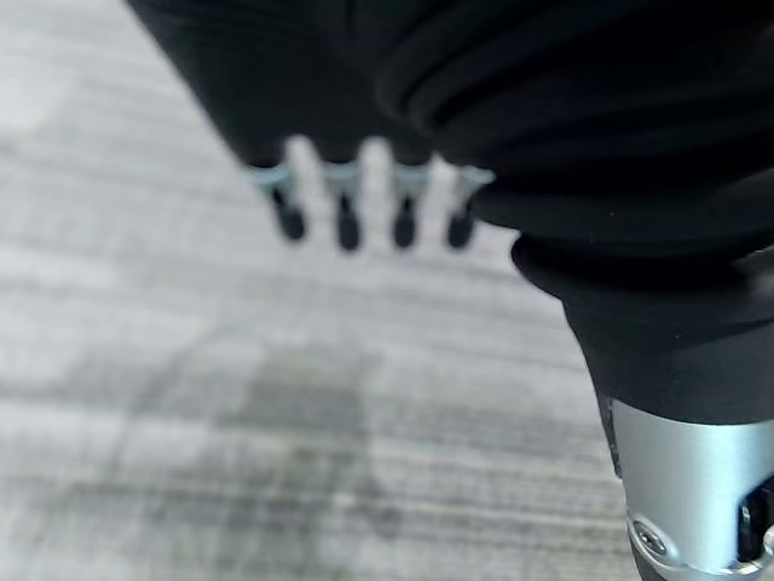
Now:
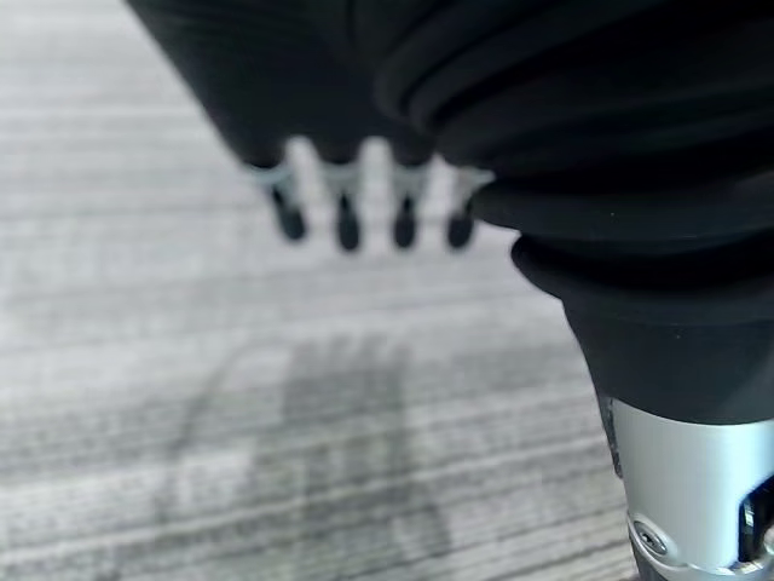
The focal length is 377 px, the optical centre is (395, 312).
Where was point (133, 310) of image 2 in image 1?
[219, 289]
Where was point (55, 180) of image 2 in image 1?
[176, 153]
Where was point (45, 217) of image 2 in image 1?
[161, 184]
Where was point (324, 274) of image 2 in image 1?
[385, 300]
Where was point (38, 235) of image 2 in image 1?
[152, 199]
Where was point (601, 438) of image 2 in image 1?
[597, 523]
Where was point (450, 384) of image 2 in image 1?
[473, 433]
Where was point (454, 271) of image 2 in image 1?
[500, 329]
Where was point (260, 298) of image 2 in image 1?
[326, 307]
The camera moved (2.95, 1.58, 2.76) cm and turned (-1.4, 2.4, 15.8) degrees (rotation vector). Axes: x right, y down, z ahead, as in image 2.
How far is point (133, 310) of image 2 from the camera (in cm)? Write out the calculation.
Match in image 1: (219, 289)
Lens distortion: small
Corrected for the turn = (219, 289) rotated by (1.4, -2.4, -15.8) degrees = (199, 331)
Parallax in x = 199 - 133 = 66 px
Pixels from centre = 199 - 395 = -196 px
Depth = (focal length × move right - pixels from centre × move ahead) / parallax = (377 × 2.95 - (-196) × 2.76) / 66 = (1112.15 - (-540.96)) / 66 = 1653.11 / 66 = 25.0 cm
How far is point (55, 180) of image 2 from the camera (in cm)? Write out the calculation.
Match in image 1: (176, 153)
Lens distortion: small
Corrected for the turn = (176, 153) rotated by (1.4, -2.4, -15.8) degrees = (114, 208)
Parallax in x = 114 - 55 = 59 px
Pixels from centre = 114 - 395 = -281 px
Depth = (focal length × move right - pixels from centre × move ahead) / parallax = (377 × 2.95 - (-281) × 2.76) / 59 = (1112.15 - (-775.56)) / 59 = 1887.71 / 59 = 32.0 cm
